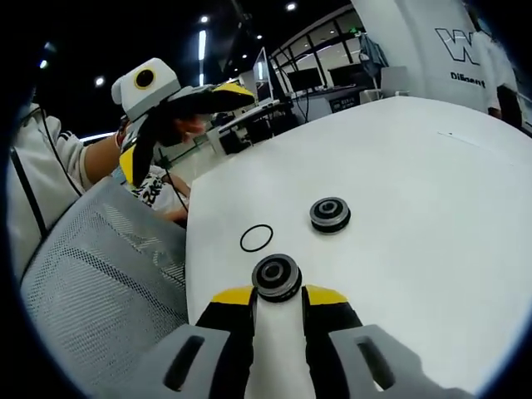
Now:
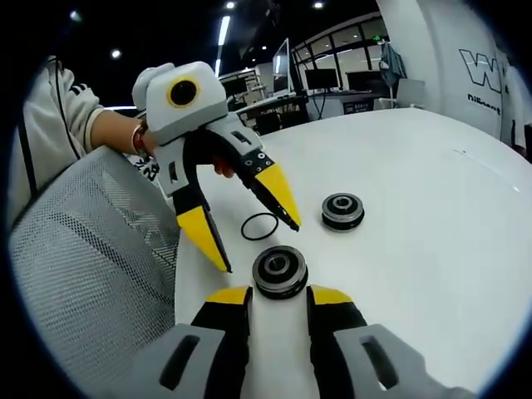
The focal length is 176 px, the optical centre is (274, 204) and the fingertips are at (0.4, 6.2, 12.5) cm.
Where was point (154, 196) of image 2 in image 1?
[156, 220]
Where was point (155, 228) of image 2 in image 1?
[160, 248]
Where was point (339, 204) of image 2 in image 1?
[325, 209]
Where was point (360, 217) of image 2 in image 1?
[346, 218]
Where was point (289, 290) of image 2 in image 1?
[285, 293]
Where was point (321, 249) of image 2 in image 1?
[312, 253]
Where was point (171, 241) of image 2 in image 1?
[179, 260]
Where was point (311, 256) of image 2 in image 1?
[303, 261]
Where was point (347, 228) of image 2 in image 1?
[335, 229]
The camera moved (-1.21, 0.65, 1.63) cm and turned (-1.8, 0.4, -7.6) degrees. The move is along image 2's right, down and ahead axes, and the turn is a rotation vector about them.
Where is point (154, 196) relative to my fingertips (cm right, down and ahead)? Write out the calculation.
Same point in image 1: (156, 220)
Lens distortion: too large to triangulate
Estimated depth ≈ 24.0 cm
Right of the camera ≈ -19.6 cm
Down from the camera ≈ -1.3 cm
From the fingertips = (right, down, depth) − fingertips = (-19.6, -1.3, 24.0) − (0.4, 6.2, 12.5) = (-20.0, -7.5, 11.5) cm
Is that point where the fingertips would close? no
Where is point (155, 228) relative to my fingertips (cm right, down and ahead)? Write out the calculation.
Same point in image 1: (160, 248)
Lens distortion: too large to triangulate
Estimated depth ≈ 21.2 cm
Right of the camera ≈ -17.3 cm
Down from the camera ≈ 3.5 cm
From the fingertips = (right, down, depth) − fingertips = (-17.3, 3.5, 21.2) − (0.4, 6.2, 12.5) = (-17.7, -2.7, 8.7) cm
Is that point where the fingertips would close? no
